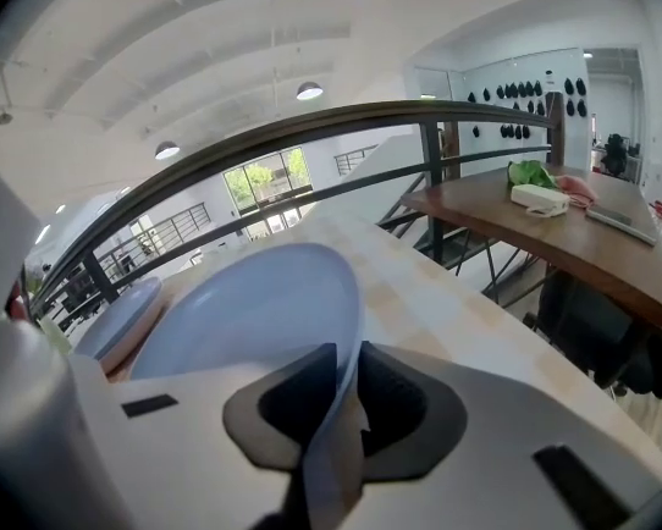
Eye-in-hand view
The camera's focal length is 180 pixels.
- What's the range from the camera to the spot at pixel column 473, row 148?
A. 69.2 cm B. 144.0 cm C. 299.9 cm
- C.
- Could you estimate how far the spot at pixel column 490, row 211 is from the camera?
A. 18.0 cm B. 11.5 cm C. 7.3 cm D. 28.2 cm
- D.
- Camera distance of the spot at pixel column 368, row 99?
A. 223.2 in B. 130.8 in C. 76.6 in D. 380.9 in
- B.
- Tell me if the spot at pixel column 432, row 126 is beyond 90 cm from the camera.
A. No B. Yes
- A.
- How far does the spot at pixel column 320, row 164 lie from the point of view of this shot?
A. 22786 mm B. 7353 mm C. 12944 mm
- B.
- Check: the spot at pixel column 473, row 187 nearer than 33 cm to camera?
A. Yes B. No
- B.
